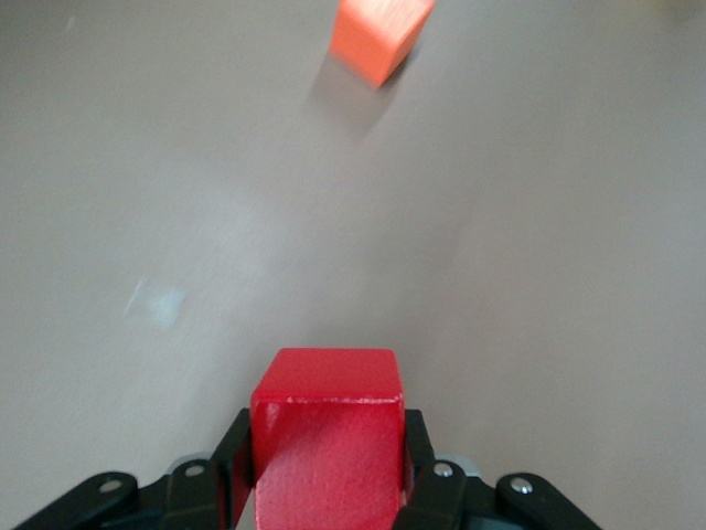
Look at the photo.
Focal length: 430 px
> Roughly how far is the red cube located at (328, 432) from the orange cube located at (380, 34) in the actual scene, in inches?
Approx. 10.2 inches
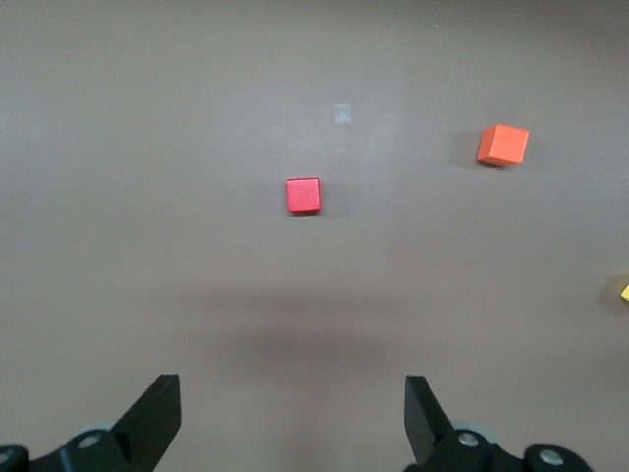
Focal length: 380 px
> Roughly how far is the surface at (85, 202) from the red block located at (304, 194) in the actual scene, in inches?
Approx. 13.8 inches
